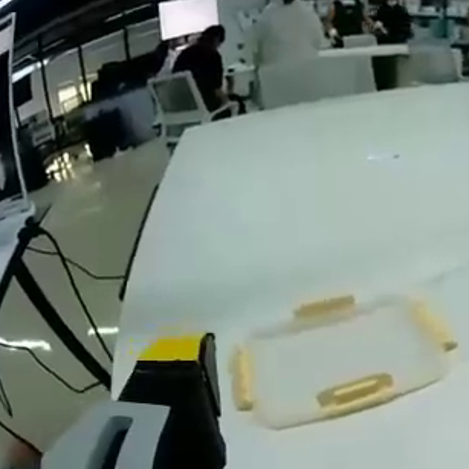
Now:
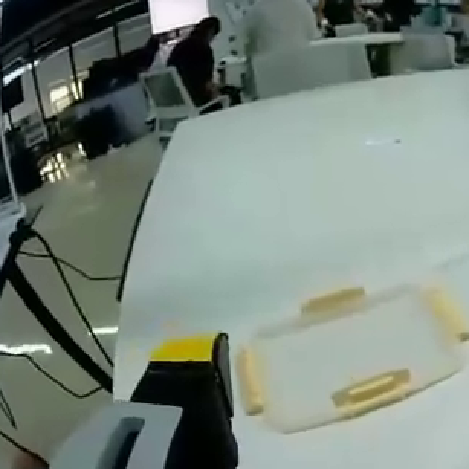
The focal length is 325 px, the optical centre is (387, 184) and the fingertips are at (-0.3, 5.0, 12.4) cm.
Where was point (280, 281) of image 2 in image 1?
[277, 287]
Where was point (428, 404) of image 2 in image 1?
[412, 408]
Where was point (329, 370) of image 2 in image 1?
[316, 373]
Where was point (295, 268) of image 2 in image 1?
[291, 275]
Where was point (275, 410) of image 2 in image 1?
[264, 407]
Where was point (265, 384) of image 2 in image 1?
[254, 382]
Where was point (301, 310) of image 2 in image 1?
[294, 315]
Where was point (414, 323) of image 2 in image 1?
[397, 332]
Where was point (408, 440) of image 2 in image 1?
[389, 442]
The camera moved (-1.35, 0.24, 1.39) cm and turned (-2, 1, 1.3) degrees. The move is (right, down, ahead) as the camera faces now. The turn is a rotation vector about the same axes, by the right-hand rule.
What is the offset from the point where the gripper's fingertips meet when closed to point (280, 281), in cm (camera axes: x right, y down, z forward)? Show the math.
In image 1: (277, 287)
Lens distortion: too large to triangulate
Depth ~ 33.6 cm
Right of the camera ~ -11.9 cm
Down from the camera ~ 10.8 cm
From the fingertips = (right, down, depth) - fingertips = (-11.9, 10.8, 33.6) - (-0.3, 5.0, 12.4) = (-11.6, 5.8, 21.2) cm
Between the fingers? no
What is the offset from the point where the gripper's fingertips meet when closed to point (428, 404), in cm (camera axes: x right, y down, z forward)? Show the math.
In image 1: (412, 408)
Lens distortion: too large to triangulate
Depth ~ 21.2 cm
Right of the camera ~ 3.2 cm
Down from the camera ~ 17.3 cm
From the fingertips = (right, down, depth) - fingertips = (3.2, 17.3, 21.2) - (-0.3, 5.0, 12.4) = (3.5, 12.3, 8.8) cm
Between the fingers? no
